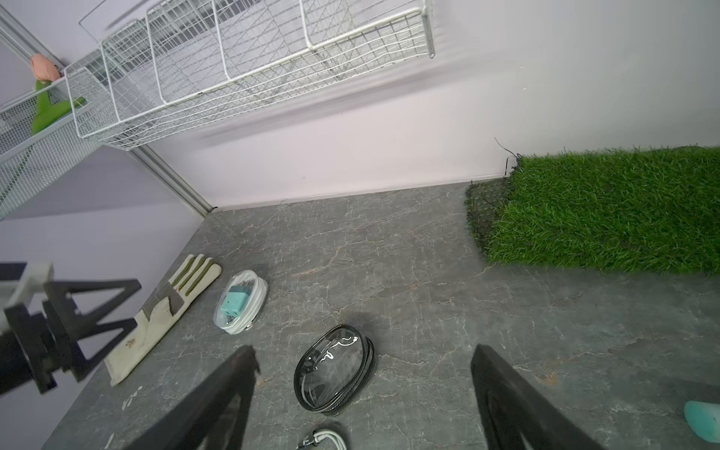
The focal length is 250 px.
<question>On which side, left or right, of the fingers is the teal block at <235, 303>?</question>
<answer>Left.</answer>
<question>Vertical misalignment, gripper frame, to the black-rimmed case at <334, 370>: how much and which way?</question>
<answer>Down by 10 inches.</answer>
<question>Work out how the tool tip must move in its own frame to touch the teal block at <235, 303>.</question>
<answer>Left by 9 inches / down by 9 inches / forward by 11 inches.</answer>
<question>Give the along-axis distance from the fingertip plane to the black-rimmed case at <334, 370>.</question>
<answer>About 6 inches.</answer>
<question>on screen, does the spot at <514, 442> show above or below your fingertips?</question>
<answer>Below.</answer>
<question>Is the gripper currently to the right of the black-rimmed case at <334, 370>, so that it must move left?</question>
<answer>Yes.</answer>
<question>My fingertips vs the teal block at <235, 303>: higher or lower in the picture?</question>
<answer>Lower.</answer>
